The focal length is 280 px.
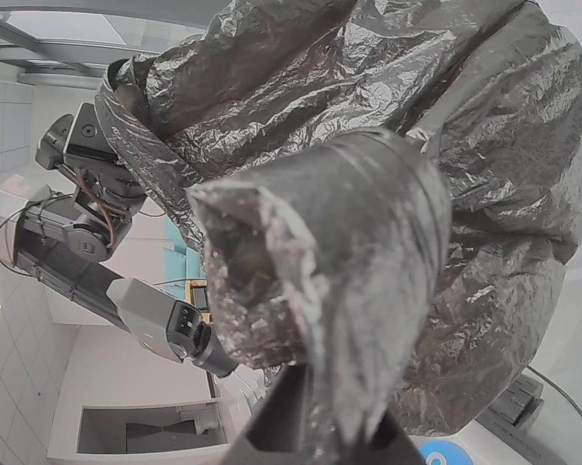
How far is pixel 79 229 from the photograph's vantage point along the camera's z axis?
0.899 feet

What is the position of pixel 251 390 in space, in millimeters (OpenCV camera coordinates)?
(-69, 262, 437)

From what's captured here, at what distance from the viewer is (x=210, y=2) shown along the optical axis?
33.65 inches

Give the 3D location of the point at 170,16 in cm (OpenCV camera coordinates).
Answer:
(-49.0, -81.3, 84.0)

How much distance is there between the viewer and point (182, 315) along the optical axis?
446 mm

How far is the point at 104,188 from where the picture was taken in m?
0.23

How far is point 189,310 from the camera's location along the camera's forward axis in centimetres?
45.8

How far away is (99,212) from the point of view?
0.27 m

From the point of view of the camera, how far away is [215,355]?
443 mm

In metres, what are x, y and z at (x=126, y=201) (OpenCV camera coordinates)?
(-0.155, -0.026, 0.243)

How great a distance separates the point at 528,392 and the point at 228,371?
0.49 meters

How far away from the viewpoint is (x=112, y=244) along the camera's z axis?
0.964 feet

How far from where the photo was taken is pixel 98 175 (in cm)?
21.5
